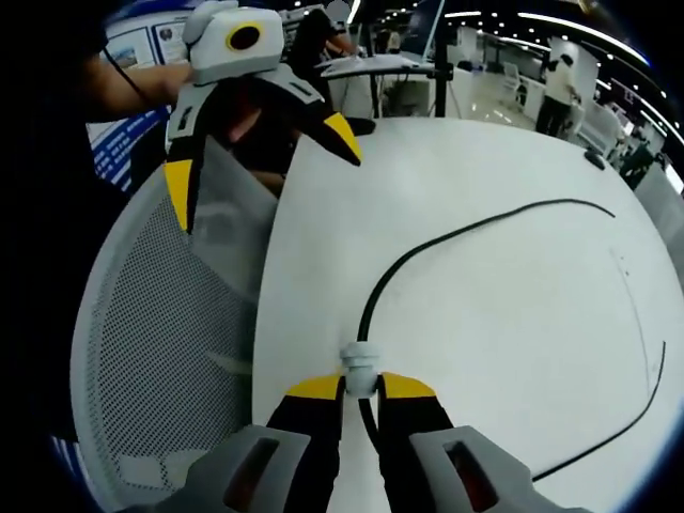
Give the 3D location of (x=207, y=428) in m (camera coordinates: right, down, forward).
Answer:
(-0.144, 0.162, 0.148)

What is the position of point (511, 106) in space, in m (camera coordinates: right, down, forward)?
(3.012, -3.028, 2.652)

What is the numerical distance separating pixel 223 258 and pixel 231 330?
8.6 cm

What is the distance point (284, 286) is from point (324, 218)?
0.107 meters

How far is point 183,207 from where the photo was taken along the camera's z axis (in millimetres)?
109

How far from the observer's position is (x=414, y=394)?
0.082 meters

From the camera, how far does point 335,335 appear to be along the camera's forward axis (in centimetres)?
20.7

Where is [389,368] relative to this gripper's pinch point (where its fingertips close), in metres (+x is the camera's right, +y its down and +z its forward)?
(0.029, 0.028, 0.059)

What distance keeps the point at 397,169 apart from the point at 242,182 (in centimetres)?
24.0

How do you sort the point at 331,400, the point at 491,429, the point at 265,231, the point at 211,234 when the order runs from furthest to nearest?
the point at 265,231, the point at 211,234, the point at 491,429, the point at 331,400

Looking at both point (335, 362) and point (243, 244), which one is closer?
point (335, 362)

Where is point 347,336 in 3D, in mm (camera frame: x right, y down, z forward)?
(-4, 65, 205)

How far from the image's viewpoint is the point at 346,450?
0.478 feet

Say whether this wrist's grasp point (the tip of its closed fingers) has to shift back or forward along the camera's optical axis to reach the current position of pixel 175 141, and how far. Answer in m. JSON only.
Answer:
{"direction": "back", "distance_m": 0.022}

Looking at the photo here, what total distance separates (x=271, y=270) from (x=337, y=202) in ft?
0.429

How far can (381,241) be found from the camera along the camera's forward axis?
0.262 m

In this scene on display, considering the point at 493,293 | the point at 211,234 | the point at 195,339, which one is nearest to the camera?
the point at 195,339

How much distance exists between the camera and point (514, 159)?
345 millimetres

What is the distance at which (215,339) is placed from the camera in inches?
7.89

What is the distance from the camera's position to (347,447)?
147 mm

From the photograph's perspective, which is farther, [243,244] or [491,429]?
[243,244]

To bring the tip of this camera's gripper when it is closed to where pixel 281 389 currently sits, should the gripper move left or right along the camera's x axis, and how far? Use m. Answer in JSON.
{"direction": "left", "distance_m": 0.070}

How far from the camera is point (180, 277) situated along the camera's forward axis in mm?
186

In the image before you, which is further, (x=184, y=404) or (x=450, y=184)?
(x=450, y=184)

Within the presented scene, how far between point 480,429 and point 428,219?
0.245 m

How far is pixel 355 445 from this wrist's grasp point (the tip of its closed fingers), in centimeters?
9.3

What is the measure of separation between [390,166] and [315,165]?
133 millimetres
